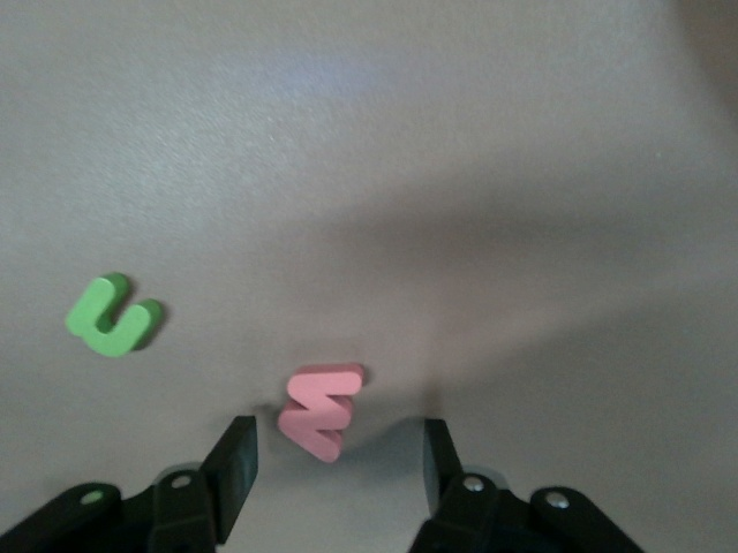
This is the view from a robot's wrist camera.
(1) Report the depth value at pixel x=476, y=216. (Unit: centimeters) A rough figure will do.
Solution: From where the picture was taken, pixel x=476, y=216 is about 14 centimeters away.
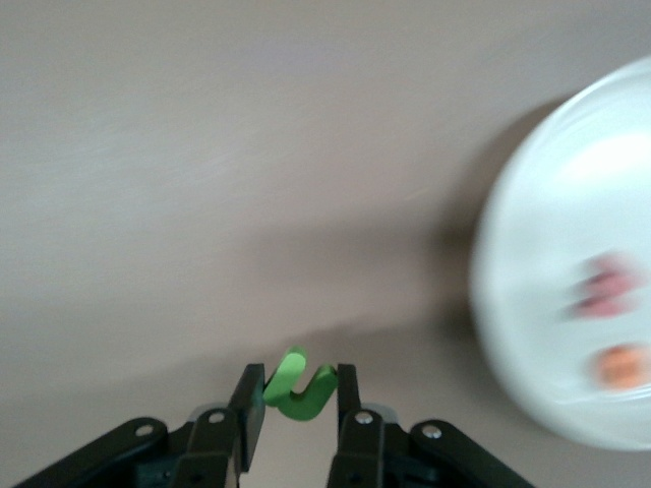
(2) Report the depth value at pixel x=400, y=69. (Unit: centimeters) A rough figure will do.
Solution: From where the picture was taken, pixel x=400, y=69 is about 20 centimeters away.
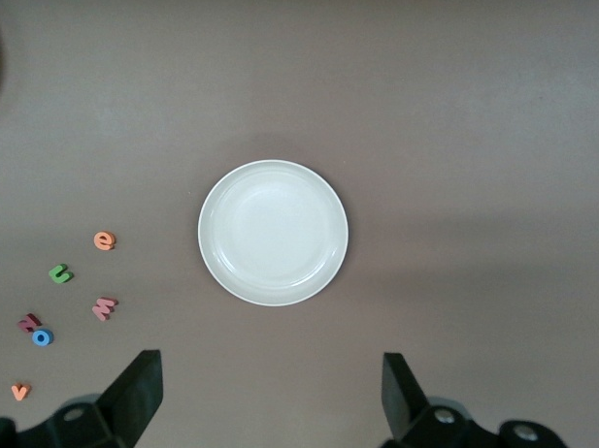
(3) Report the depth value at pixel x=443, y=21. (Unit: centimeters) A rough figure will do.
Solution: From where the picture was taken, pixel x=443, y=21 is about 47 centimeters away.
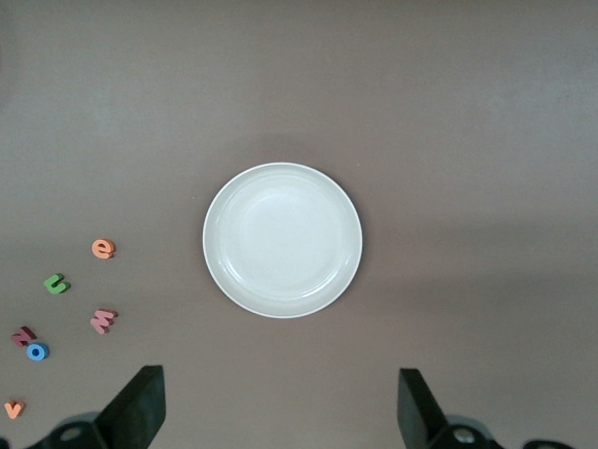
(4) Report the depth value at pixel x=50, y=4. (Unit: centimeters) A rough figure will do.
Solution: From where the picture was taken, pixel x=50, y=4 is about 49 centimeters away.
